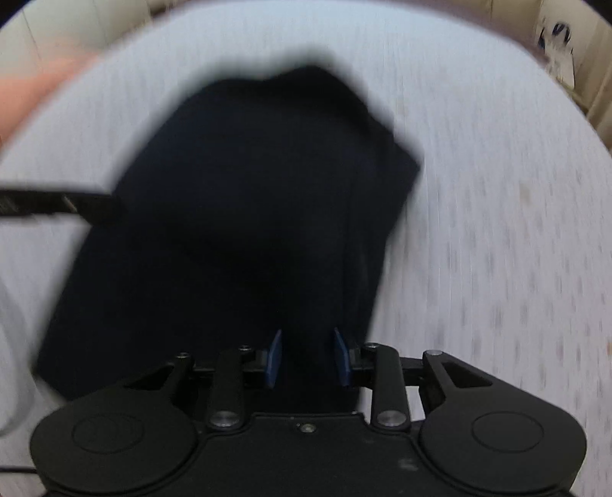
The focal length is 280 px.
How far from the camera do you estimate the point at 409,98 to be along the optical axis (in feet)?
1.251

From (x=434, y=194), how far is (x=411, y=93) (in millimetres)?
242

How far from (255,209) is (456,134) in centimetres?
33.6

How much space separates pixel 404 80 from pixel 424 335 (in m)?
0.452

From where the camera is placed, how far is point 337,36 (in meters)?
0.523

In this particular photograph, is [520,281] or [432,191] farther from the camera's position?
[432,191]

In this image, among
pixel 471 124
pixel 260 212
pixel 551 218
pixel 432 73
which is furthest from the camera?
pixel 432 73

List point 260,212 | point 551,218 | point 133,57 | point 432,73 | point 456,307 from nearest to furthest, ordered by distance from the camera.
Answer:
point 260,212 → point 456,307 → point 551,218 → point 432,73 → point 133,57

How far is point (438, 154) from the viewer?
0.317 metres

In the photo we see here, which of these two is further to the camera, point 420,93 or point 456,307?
point 420,93

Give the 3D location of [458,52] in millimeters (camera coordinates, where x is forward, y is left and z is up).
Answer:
(544, -415, 604)

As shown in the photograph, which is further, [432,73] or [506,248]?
[432,73]

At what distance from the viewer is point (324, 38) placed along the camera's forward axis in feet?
1.680

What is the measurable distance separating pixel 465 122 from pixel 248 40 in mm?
535

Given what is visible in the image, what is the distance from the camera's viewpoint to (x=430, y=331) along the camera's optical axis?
0.214m

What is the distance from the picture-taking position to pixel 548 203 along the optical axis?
0.955 feet

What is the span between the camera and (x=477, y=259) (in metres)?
0.247

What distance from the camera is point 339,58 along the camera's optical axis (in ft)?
1.476

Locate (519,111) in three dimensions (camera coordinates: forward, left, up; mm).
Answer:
(411, -444, 330)

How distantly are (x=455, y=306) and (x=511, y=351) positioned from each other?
0.072 metres

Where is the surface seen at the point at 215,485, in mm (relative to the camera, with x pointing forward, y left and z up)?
(36, 17, -38)

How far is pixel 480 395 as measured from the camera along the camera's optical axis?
5.9 cm

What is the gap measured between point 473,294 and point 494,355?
6.0cm
